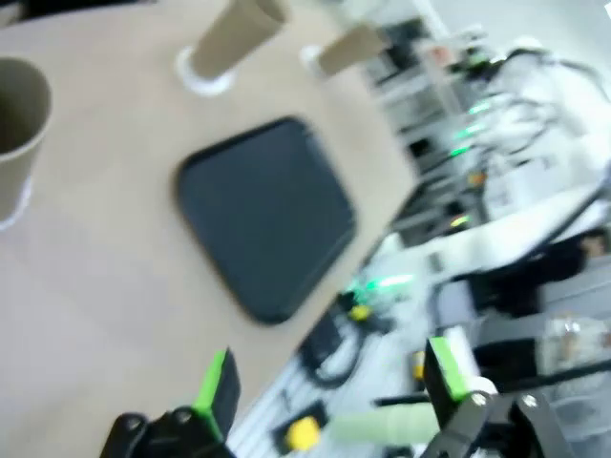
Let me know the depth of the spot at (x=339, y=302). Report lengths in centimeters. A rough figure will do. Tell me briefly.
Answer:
Roughly 81cm from the viewpoint.
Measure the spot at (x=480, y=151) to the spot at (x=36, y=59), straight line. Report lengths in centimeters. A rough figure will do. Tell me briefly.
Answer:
Roughly 236cm.
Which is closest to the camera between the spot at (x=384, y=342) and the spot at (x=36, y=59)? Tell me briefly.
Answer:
The spot at (x=36, y=59) is in front.
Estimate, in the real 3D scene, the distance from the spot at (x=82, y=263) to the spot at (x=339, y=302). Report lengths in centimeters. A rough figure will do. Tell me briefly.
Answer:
60cm
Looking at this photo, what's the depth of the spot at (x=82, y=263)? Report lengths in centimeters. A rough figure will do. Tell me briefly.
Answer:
Depth: 31cm.
